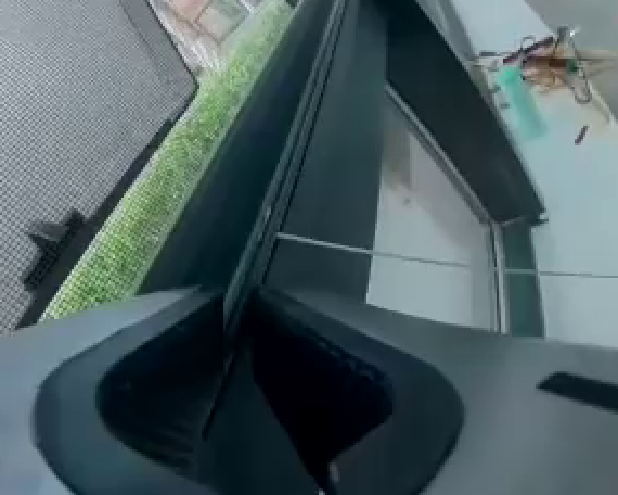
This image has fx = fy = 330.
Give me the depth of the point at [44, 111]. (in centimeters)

Its depth is about 31.5 cm.

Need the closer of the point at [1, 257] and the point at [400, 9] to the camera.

Looks like the point at [1, 257].

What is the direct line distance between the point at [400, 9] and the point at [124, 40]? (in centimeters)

I get 44.8 cm.

